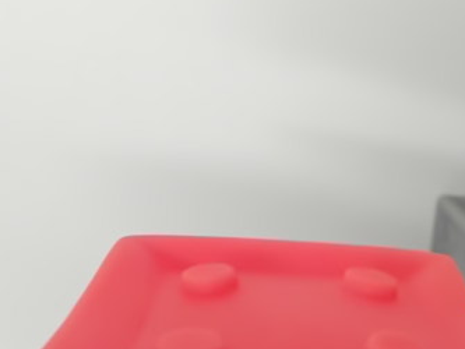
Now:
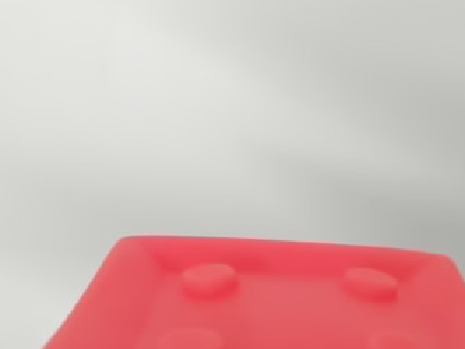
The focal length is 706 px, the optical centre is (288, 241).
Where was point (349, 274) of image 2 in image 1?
moved
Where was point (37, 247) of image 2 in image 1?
out of view
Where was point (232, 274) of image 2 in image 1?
moved
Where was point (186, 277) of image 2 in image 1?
moved
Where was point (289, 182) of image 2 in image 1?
out of view
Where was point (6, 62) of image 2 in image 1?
out of view
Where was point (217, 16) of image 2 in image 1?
out of view
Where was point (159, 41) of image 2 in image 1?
out of view
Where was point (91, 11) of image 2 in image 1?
out of view
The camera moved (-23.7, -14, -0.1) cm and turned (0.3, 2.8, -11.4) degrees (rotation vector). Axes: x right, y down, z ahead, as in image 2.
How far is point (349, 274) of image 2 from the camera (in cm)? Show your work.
Same point in image 1: it moved, so can't triangulate
Depth ≈ 9.8 cm
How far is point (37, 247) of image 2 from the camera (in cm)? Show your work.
Same point in image 1: out of view, so can't triangulate
Depth ≈ 23.3 cm
